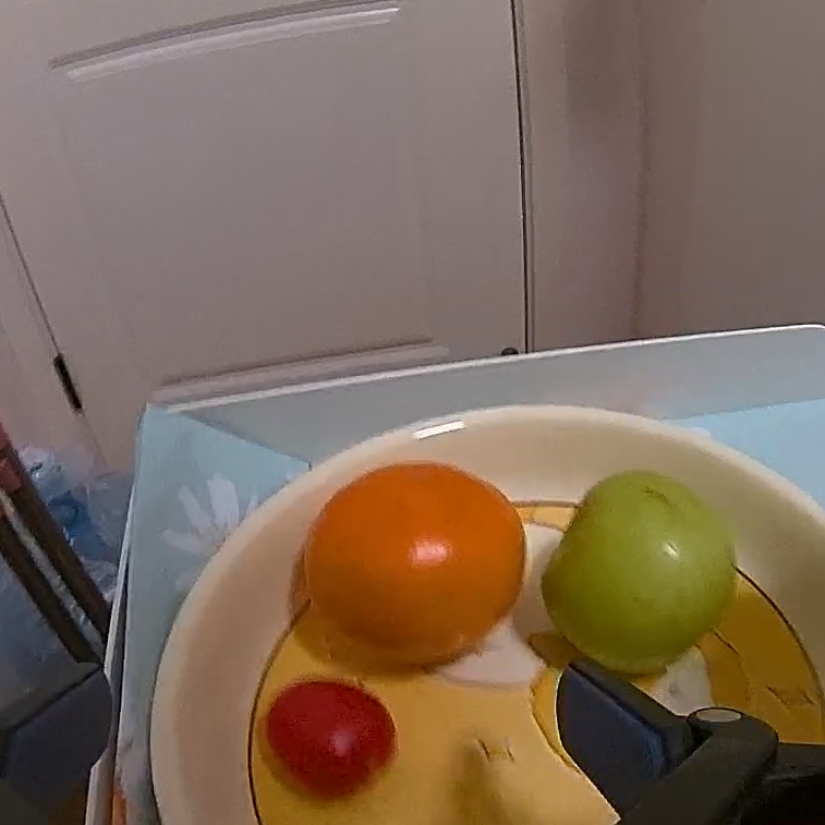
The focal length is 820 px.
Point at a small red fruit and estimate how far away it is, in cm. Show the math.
Location: (329, 739)
Endpoints: (272, 702), (380, 771)
Size in pixels = sqrt((380 - 272)**2 + (771 - 702)**2) = 128 px
Real size ~ 3.2 cm
Depth = focal length * real size / size in pixels = 820 * 3.2 / 128 = 20.5 cm
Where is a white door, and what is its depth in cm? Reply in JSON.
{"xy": [237, 63], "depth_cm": 96.6}
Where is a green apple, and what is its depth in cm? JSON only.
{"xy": [640, 570], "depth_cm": 19.0}
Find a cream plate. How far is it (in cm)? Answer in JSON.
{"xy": [563, 428], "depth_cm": 25.6}
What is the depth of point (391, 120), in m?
1.035
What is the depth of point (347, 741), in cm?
19.0
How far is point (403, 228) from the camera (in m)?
1.150
